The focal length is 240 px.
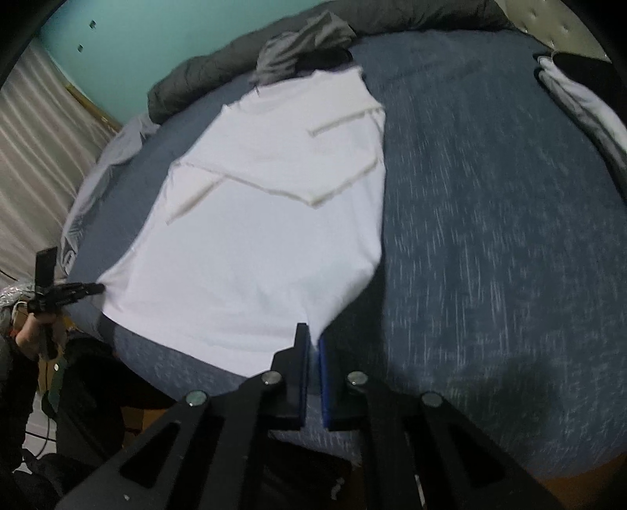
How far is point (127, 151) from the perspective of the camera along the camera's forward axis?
0.970 metres

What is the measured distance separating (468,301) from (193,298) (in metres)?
0.287

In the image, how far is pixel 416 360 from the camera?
150 mm

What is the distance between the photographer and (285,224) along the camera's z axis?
269mm

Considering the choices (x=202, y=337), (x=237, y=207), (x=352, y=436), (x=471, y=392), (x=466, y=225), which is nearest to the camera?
(x=471, y=392)

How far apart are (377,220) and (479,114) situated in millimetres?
253

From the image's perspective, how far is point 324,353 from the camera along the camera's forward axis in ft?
0.322

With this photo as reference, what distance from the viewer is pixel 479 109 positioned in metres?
0.236

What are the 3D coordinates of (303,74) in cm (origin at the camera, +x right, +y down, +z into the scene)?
(-2.6, -56.7, 53.1)

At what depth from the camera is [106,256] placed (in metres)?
0.507

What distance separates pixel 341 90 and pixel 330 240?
0.341 metres

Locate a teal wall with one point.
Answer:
(157, 39)

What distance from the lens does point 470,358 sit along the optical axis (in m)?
0.131

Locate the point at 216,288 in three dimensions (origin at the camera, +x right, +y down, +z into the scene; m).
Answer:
(-0.110, 0.021, 0.263)

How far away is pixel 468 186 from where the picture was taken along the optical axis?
0.633ft

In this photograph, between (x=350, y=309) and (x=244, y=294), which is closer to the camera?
(x=350, y=309)

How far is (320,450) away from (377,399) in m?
0.132
